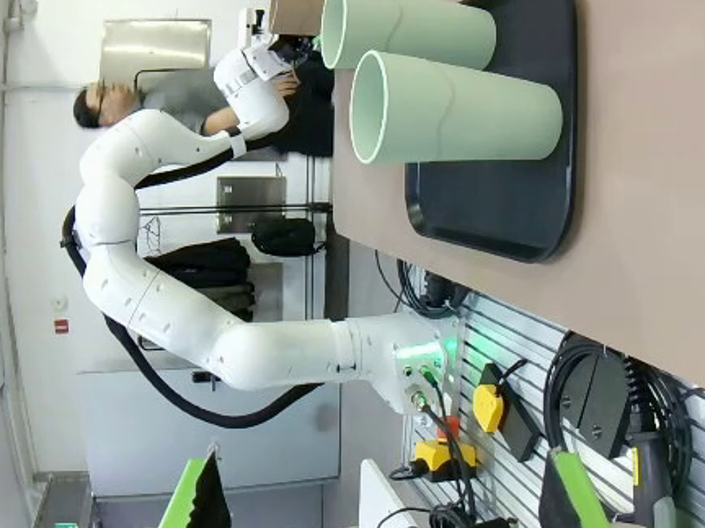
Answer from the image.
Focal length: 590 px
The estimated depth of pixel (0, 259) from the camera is 3795 millimetres.
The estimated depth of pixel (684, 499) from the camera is 486 millimetres.
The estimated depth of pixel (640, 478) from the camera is 495 millimetres.
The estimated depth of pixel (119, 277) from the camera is 913 millimetres.
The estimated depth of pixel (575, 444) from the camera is 663 millimetres.
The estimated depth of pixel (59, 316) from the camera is 4093 millimetres.
